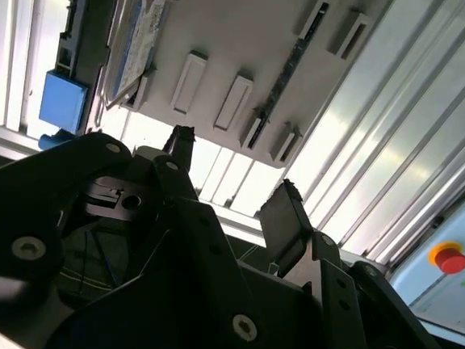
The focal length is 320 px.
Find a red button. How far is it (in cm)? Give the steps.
Position in the image: (450, 260)
Edges: (451, 248), (451, 273)
Span in pixels = 273 - 248 = 25 px
Actual span: about 2.8 cm
Distance = focal length * actual span / span in pixels = 320 * 2.8 / 25 = 35.8 cm
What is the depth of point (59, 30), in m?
0.291
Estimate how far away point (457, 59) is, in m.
0.297
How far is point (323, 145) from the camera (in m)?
0.345
